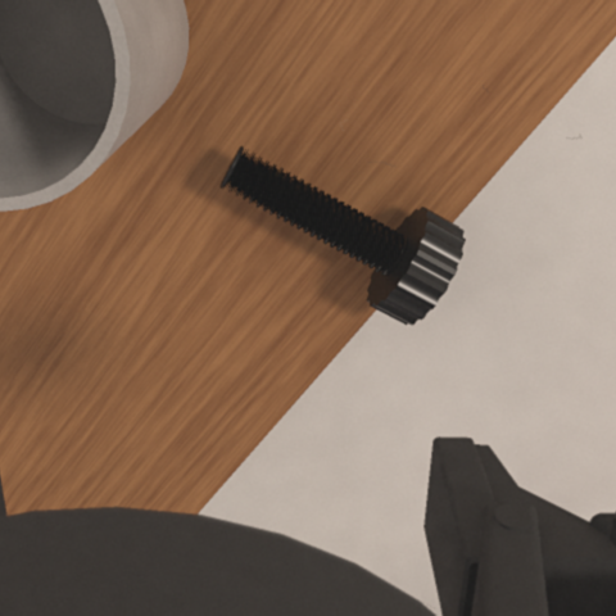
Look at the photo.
<question>The gripper must shift which way to line up with the bolt, left or right?</question>
<answer>Right</answer>
<question>gripper-frame offset to the spot at <385, 119>, in inches?</question>
<answer>Right by 1.6in, up by 1.1in, forward by 6.4in</answer>
<question>Tell me whether the jaws would still fall short of the bolt once pushed 9.4in along their axis. (Y/N)</question>
<answer>N</answer>
